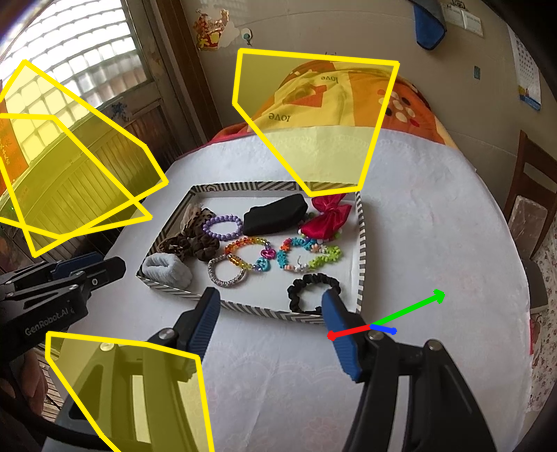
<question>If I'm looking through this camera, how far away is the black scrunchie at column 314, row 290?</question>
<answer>265 millimetres</answer>
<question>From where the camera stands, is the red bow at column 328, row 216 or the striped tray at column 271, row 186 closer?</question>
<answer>the red bow</answer>
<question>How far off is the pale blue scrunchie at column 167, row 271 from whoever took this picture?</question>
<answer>272 millimetres</answer>
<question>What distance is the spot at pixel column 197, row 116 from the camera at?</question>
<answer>717 millimetres</answer>
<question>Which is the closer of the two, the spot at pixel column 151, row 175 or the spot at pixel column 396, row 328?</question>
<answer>the spot at pixel column 396, row 328</answer>
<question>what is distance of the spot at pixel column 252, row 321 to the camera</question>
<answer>255 millimetres</answer>
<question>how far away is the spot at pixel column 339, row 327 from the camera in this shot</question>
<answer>85 millimetres</answer>
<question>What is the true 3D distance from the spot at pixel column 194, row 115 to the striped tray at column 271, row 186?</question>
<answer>593 millimetres</answer>
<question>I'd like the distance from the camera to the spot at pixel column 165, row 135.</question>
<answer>631 millimetres</answer>
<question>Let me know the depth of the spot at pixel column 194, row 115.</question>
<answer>705 millimetres</answer>
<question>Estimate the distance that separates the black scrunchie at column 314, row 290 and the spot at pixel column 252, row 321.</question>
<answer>89 millimetres</answer>
